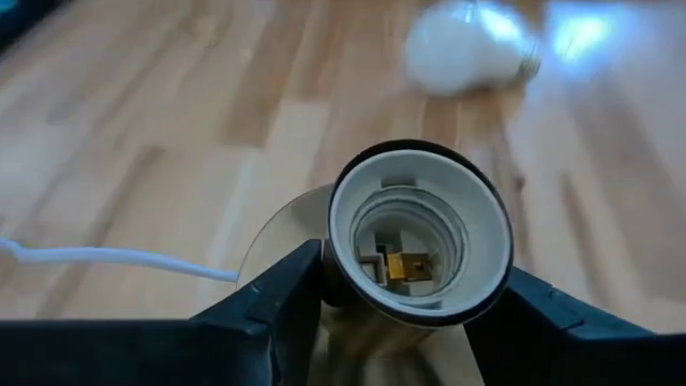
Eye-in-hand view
Relative to the spot at pixel (x=382, y=308), the spot at pixel (x=232, y=54) is further back by 25 centimetres.
From the viewpoint of this photo, the spot at pixel (x=250, y=182) is 22 centimetres away.
Of the spot at pixel (x=253, y=317) and the spot at pixel (x=452, y=44), the one sitting further away is the spot at pixel (x=452, y=44).
The 3D distance between the spot at pixel (x=232, y=54) and the spot at pixel (x=407, y=93) comes to 17 centimetres.
The spot at pixel (x=407, y=93) lies at roughly 27 centimetres from the camera.
Relative to the camera, the spot at pixel (x=208, y=168) sits at a depth of 23 centimetres.
